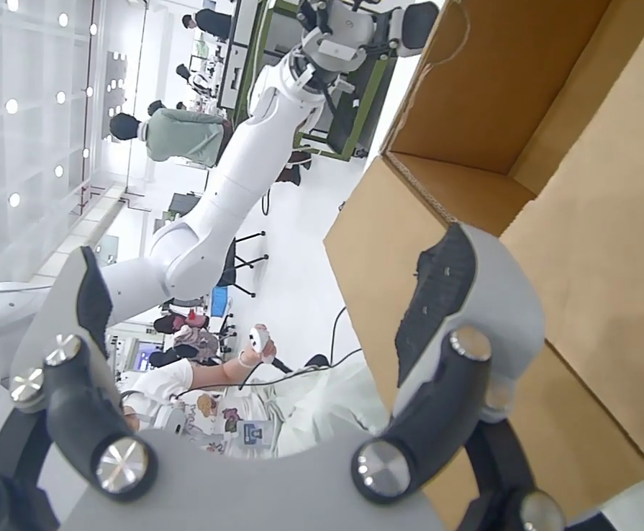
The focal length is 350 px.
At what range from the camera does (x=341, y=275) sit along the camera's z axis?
36.3 cm

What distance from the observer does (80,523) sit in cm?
4.7

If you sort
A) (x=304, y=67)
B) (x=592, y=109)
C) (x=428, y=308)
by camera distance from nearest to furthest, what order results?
(x=428, y=308) < (x=592, y=109) < (x=304, y=67)

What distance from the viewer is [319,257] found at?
8.075ft

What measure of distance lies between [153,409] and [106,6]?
745.7cm

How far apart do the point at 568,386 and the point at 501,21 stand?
27.6cm

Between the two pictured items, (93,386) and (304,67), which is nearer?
(93,386)

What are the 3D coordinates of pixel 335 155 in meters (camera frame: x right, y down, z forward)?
(0.064, -0.624, 1.934)

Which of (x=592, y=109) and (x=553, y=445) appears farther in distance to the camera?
(x=592, y=109)

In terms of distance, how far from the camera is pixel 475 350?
0.08 m

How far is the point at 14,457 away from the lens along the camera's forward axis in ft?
0.19

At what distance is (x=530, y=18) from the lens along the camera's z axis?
278 millimetres

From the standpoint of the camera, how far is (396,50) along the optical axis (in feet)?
1.15

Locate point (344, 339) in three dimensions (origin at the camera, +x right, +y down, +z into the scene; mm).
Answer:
(102, 406, 1971)

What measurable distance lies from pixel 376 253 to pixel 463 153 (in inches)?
5.60

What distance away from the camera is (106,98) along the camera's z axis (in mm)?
5484

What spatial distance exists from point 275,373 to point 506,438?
111.7cm

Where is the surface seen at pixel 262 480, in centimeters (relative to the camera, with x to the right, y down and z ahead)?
(-1.0, 3.5, 5.7)

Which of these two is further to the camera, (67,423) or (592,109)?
(592,109)

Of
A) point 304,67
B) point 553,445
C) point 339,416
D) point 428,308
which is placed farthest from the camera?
point 339,416

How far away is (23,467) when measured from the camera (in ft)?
0.20

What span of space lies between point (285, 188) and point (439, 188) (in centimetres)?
322.3

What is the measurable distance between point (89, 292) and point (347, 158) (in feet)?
6.55
